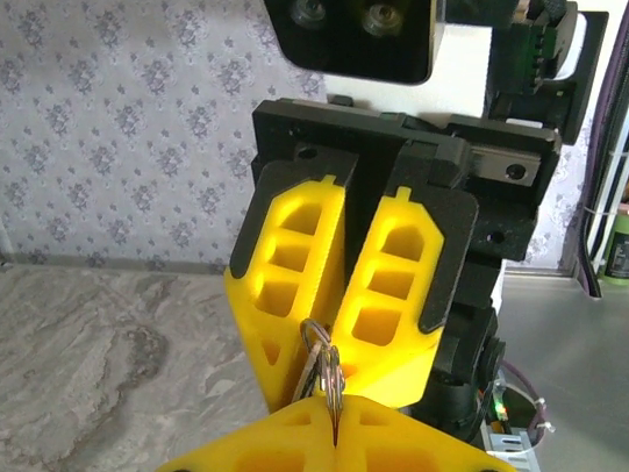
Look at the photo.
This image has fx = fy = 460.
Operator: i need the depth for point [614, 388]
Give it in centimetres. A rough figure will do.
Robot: 50 centimetres
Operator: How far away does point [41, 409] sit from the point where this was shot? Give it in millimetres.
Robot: 491 millimetres
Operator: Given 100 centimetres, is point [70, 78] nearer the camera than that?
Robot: Yes
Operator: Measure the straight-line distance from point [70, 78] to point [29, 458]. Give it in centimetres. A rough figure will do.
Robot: 53 centimetres
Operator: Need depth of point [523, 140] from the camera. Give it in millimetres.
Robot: 137 millimetres
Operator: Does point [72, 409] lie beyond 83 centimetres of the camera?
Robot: No
